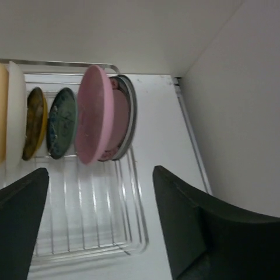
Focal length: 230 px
| L/R of the teal patterned plate at pixel (62, 122) w.r.t. gripper | Left |
| the small dark plate at pixel (35, 123) separation from fingertips | 29.6 centimeters |
| the white plate at pixel (15, 111) left/right of gripper | Left |
| the grey-rimmed plate at pixel (126, 111) sideways correction | Right by 4.0 centimeters |
